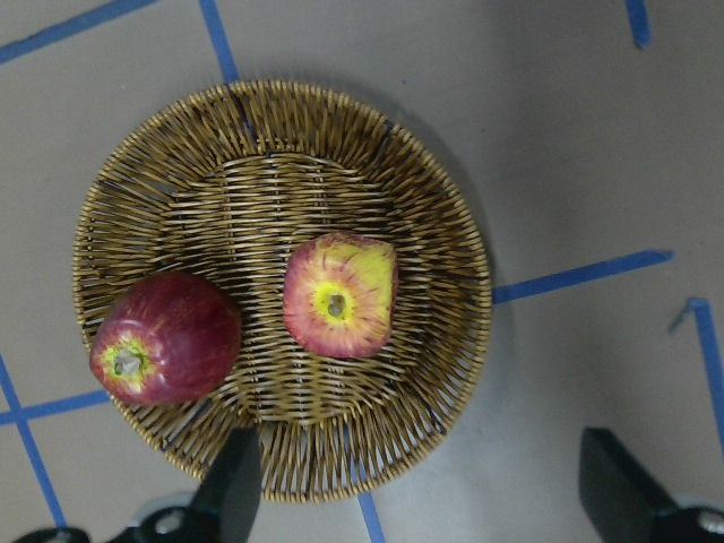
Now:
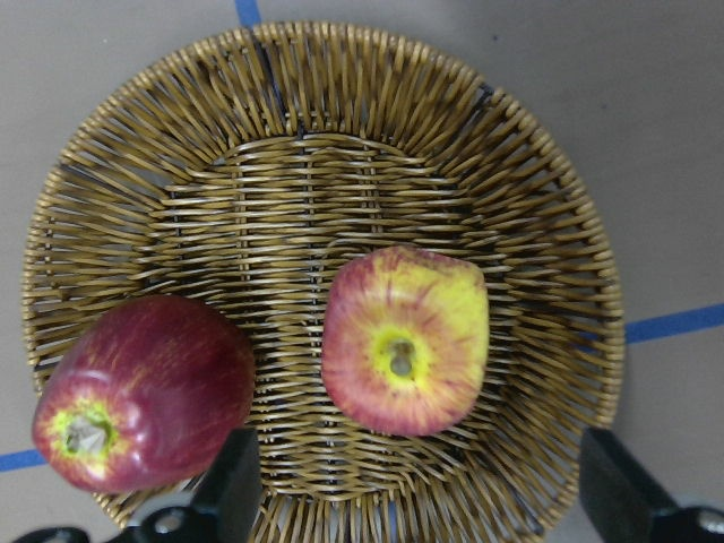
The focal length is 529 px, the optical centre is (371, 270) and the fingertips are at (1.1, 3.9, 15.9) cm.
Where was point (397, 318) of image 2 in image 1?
[330, 277]
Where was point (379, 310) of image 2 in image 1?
[318, 273]
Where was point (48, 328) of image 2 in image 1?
[90, 298]
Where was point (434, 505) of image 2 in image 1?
[375, 422]
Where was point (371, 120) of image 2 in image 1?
[317, 143]
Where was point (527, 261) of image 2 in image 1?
[431, 241]
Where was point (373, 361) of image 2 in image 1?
[317, 307]
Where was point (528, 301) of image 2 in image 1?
[435, 270]
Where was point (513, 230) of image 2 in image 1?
[420, 219]
